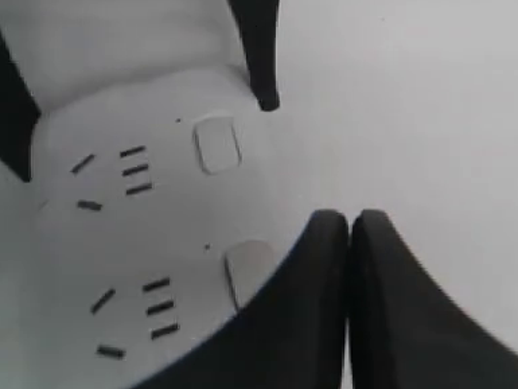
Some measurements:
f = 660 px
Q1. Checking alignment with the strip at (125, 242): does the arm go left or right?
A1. left

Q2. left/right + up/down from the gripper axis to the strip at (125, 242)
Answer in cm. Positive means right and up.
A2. -6.2, -2.9

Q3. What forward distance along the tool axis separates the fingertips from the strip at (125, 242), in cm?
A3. 6.4

